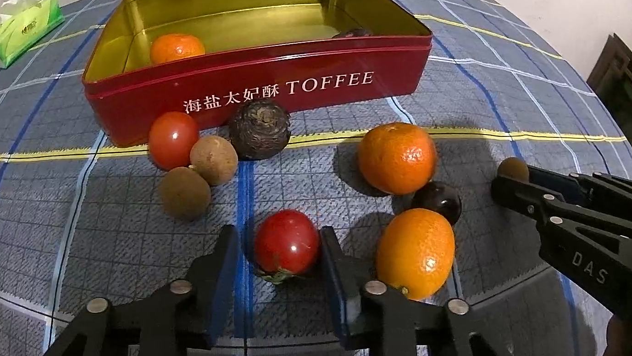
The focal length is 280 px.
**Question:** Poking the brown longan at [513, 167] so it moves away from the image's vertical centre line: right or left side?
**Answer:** Left

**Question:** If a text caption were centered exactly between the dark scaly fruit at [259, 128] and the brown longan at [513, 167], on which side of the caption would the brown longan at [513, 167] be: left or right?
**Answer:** Right

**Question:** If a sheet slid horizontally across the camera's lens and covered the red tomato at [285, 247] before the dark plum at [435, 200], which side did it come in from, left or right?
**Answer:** Left

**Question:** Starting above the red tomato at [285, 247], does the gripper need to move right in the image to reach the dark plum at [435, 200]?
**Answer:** Yes

